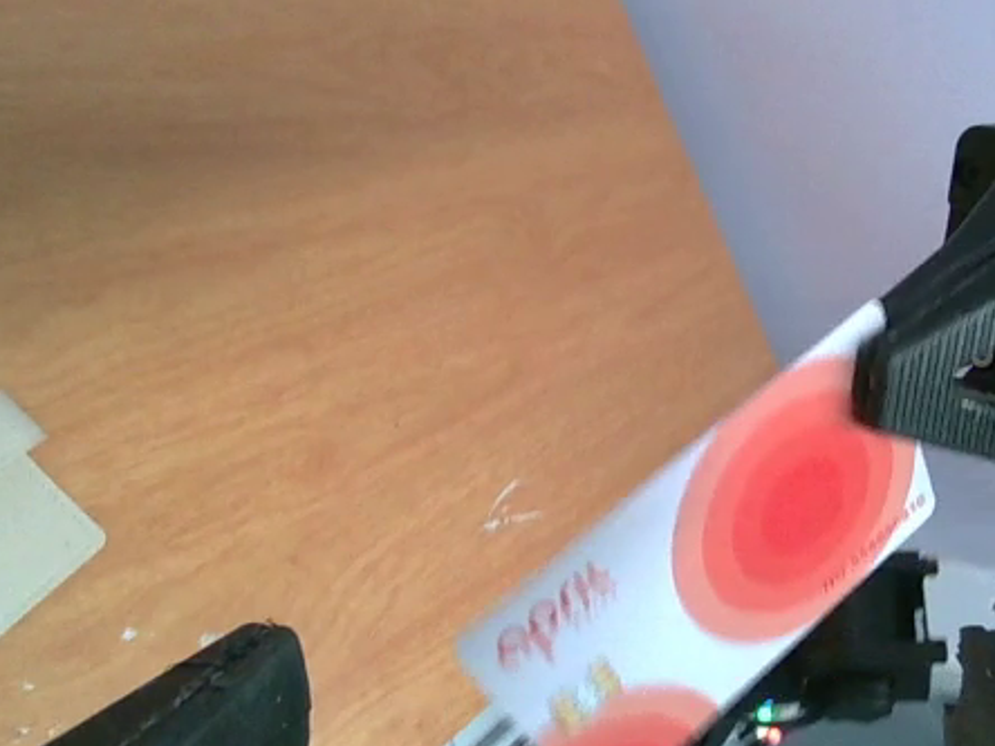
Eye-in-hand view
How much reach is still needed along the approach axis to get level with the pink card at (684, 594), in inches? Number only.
1.6
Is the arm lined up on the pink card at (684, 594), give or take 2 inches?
Yep
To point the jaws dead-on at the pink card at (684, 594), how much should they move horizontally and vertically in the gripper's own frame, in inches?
right 0.4 and down 0.9
